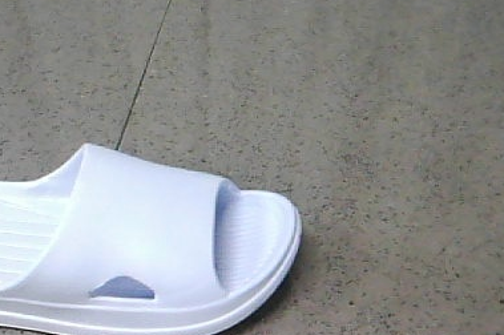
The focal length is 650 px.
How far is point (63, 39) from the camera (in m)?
0.553
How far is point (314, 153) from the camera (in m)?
0.450
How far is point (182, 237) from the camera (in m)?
0.327
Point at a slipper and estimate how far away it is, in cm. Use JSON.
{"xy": [119, 247], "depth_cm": 31.7}
